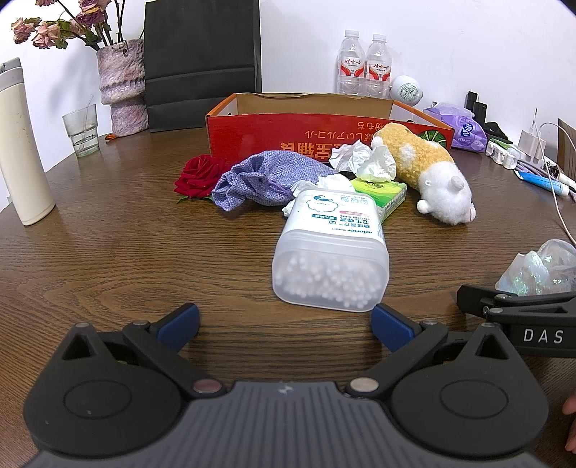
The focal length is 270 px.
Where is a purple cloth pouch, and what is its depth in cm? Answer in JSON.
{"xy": [263, 180], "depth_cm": 20.6}
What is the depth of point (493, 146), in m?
0.44
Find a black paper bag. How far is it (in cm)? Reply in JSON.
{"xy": [202, 61], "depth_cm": 43.2}
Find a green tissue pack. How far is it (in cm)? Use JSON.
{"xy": [382, 193], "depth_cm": 23.3}
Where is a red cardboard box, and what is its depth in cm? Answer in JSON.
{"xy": [324, 133], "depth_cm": 29.4}
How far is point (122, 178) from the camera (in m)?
0.32
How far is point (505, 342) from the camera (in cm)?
6.5
